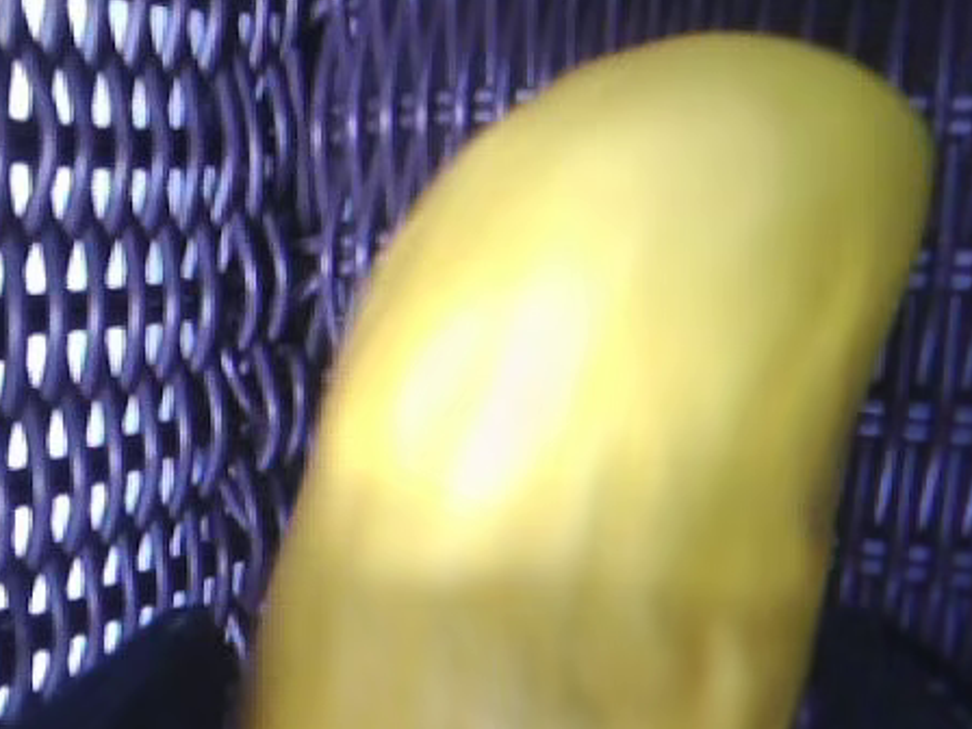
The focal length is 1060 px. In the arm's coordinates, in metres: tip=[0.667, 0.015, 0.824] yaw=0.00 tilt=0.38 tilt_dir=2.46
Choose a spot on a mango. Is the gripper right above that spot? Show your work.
Mango: pixel (580, 500)
Spot straight below the gripper: (518, 691)
Gap right in the picture ~ 0.009 m
Gap up in the picture ~ 0.025 m
Picture right, in the arm's axes = (cos(yaw), sin(yaw)) = (cos(0.00), sin(0.00)) = (1.000, 0.000)
Picture up, in the arm's axes = (-sin(yaw), cos(yaw)) = (0.000, 1.000)
Move = gap right * picture right + gap up * picture up = 0.009 * (1.000, 0.000) + 0.025 * (0.000, 1.000) = (0.009, 0.025) m
Target = tip + move = (0.667, 0.015) + (0.009, 0.025) = (0.676, 0.040) m
Length of the move = sqrt(0.009**2 + 0.025**2) = 0.027 m
Lined up (within 0.02 m)? 0.027 >= 0.02, so no
